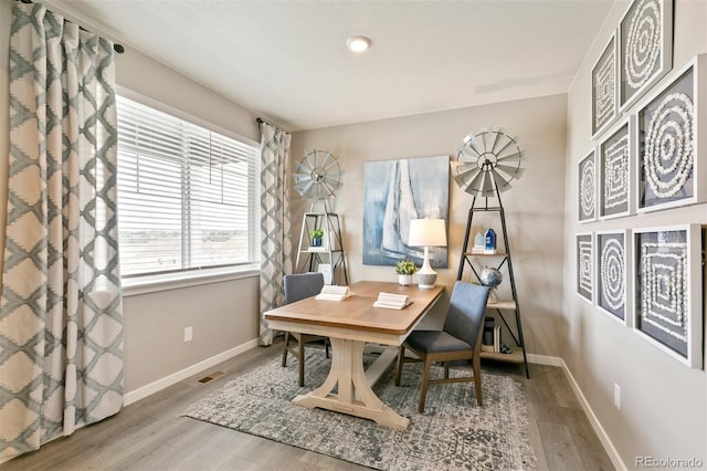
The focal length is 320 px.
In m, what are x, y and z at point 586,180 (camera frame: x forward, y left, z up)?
(2.38, -1.71, 0.40)

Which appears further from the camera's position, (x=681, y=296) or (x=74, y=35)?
(x=74, y=35)

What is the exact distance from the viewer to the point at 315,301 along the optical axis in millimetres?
2533

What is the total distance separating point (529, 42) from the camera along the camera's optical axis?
7.53ft

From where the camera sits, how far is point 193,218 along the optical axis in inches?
117

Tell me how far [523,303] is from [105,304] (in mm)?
3512

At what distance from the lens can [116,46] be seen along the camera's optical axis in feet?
7.49

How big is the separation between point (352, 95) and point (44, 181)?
96.7 inches

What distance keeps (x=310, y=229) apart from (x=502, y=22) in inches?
113

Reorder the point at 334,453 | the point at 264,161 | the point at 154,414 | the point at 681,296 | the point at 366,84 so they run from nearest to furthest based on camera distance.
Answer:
the point at 681,296 < the point at 334,453 < the point at 154,414 < the point at 366,84 < the point at 264,161

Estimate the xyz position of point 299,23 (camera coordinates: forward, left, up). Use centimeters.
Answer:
(210, 35, 137)

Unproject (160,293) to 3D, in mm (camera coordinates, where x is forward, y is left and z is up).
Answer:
(2635, 1569, -472)

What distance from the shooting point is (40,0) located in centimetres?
190

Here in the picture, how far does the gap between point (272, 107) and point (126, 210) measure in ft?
5.98

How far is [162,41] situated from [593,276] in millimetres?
3373

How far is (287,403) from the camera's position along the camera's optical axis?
2383 millimetres

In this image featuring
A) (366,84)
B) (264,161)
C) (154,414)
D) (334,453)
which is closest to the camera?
(334,453)

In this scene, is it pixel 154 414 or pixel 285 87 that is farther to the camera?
pixel 285 87

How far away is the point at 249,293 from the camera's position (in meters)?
3.58

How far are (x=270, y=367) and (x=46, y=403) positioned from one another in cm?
154

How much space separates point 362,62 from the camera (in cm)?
256

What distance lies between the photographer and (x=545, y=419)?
220cm

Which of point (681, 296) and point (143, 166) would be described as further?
point (143, 166)
